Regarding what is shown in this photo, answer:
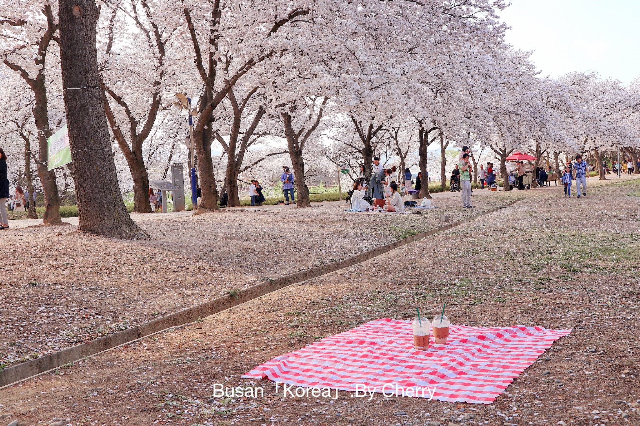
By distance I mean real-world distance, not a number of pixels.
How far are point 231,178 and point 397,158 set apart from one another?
46.6 metres

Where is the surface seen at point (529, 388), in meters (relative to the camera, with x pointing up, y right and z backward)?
(-1.08, 1.29, -3.10)

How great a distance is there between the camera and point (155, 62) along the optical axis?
65.5 feet

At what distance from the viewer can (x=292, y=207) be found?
2428cm

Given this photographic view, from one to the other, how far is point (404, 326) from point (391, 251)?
634 centimetres

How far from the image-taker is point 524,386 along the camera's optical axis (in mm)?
3143

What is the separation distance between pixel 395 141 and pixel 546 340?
39795mm

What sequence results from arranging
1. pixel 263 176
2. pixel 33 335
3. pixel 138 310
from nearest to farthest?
pixel 33 335 < pixel 138 310 < pixel 263 176

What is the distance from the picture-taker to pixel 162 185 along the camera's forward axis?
24.0 meters

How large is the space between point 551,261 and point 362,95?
8965 mm

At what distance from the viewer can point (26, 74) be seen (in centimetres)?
1384

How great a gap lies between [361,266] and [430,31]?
7.52m

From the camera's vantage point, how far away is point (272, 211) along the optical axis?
17531 millimetres

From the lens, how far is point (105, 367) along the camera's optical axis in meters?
4.22

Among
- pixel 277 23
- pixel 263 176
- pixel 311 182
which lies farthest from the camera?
pixel 311 182

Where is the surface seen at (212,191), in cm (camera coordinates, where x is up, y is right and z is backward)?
(70, -356, -1666)

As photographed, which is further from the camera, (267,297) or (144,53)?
(144,53)

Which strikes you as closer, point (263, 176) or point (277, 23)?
point (277, 23)

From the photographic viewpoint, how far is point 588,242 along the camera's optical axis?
895 centimetres

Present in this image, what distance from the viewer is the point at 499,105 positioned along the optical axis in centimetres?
2692

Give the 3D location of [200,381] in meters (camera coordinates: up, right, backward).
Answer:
(-1.22, -0.87, -3.64)

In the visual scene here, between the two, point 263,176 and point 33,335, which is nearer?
point 33,335

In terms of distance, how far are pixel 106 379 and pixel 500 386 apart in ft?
9.45
